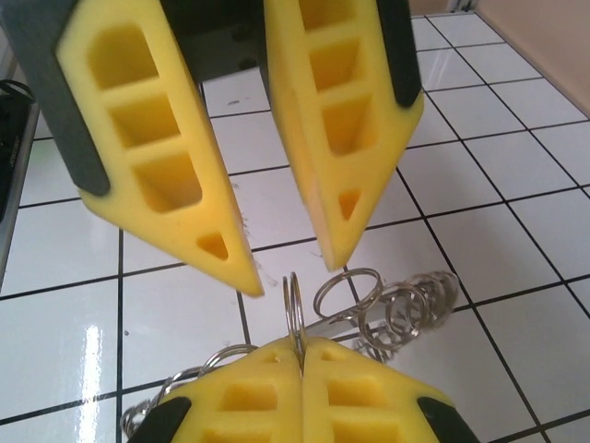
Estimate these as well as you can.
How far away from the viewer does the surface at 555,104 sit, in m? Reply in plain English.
Along the camera's viewing axis, the surface at 555,104 is 0.504 metres out.
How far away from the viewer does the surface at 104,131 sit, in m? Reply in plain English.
Along the camera's viewing axis, the surface at 104,131 is 0.067 metres out.
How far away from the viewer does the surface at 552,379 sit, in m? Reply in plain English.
Along the camera's viewing axis, the surface at 552,379 is 0.290 metres out.
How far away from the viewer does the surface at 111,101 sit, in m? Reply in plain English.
Along the camera's viewing axis, the surface at 111,101 is 0.066 metres out.
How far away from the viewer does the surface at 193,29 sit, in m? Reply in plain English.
Along the camera's viewing axis, the surface at 193,29 is 0.101 metres out.
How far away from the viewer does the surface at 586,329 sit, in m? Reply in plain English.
Along the camera's viewing axis, the surface at 586,329 is 0.316 metres out.
